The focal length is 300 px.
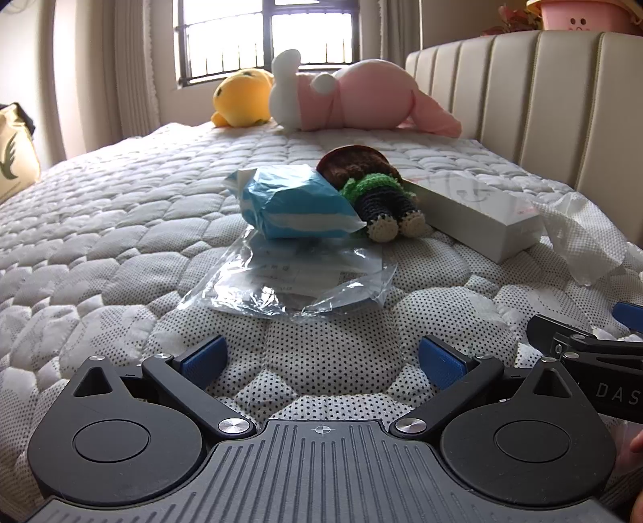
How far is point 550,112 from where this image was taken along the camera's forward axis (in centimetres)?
39.9

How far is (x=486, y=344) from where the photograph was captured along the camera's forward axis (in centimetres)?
13.9

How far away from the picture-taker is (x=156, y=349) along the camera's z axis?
0.14 meters

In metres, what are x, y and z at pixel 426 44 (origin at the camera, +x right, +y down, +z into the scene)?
(0.490, -1.026, 1.054)

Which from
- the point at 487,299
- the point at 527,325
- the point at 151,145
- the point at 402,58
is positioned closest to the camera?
the point at 527,325

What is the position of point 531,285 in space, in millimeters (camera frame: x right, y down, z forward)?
(152, 14, 179)

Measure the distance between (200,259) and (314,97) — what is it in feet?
1.94

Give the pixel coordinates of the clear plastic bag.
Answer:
[297,281]

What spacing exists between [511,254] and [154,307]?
10.44 inches

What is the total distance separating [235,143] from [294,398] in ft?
2.19

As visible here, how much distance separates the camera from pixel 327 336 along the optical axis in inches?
5.92

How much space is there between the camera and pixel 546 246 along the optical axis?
8.77 inches

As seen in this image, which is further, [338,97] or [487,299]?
[338,97]

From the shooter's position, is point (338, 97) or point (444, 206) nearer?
point (444, 206)

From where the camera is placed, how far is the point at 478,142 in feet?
2.23

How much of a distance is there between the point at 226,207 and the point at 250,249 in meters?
0.12

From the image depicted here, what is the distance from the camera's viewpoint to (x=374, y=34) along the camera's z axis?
159.3cm

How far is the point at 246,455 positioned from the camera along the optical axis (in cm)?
5.0
